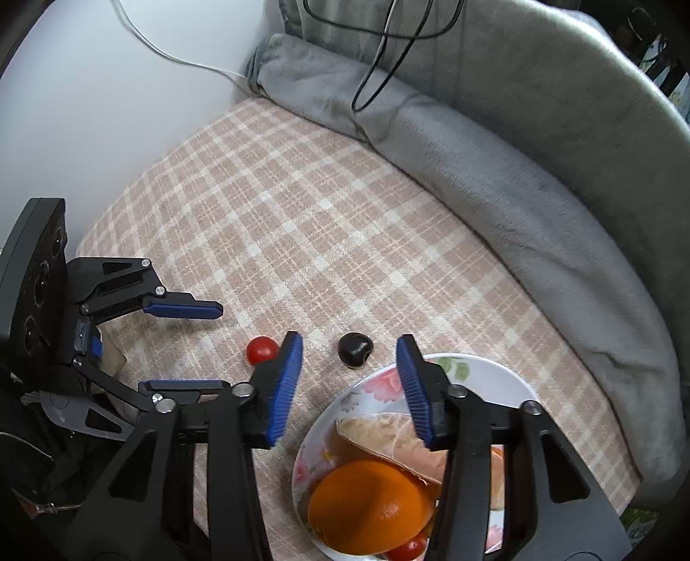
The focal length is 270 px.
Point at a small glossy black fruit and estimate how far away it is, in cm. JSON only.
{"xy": [355, 347], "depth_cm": 17.2}
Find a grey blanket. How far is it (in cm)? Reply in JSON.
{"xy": [537, 222], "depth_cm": 16.6}
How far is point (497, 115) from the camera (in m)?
0.171
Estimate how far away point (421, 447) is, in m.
0.117
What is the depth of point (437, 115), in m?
0.196
